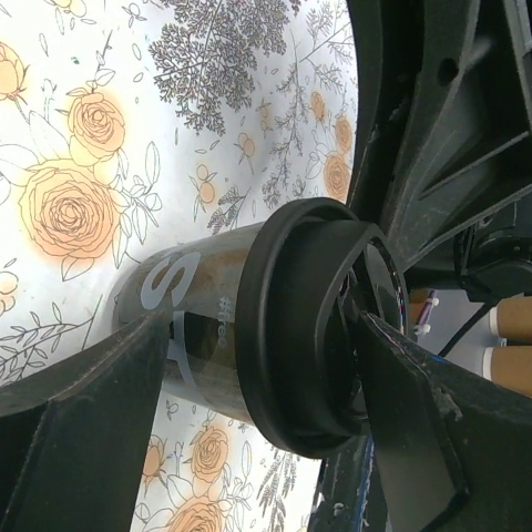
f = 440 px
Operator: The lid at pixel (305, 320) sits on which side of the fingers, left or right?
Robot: Right
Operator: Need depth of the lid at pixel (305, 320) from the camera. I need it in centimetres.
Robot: 11.8 centimeters
